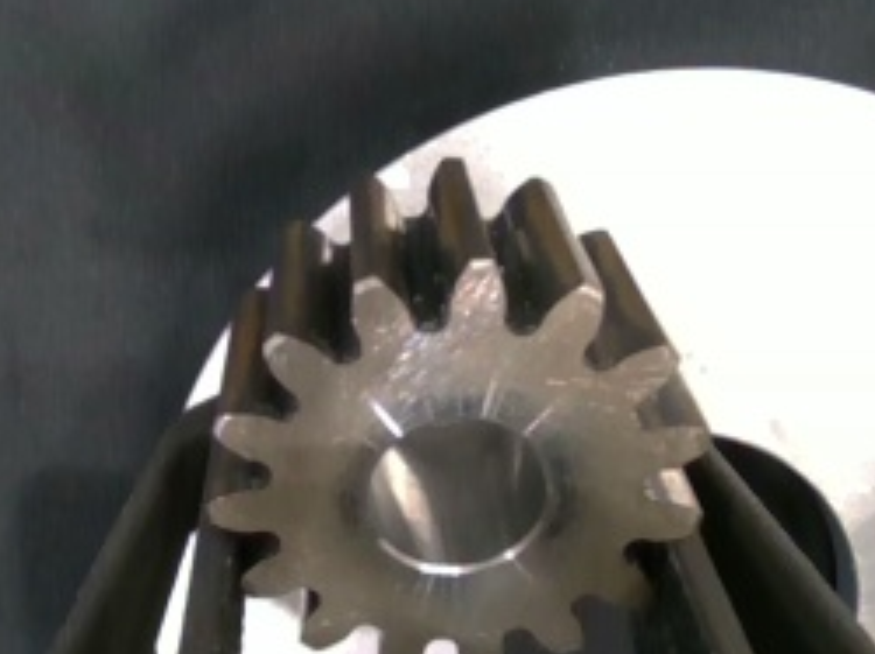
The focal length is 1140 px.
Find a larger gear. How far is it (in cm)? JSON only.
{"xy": [470, 533], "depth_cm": 10.1}
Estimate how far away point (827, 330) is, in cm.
13.9
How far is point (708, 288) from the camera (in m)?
0.139
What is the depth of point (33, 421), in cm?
15.7
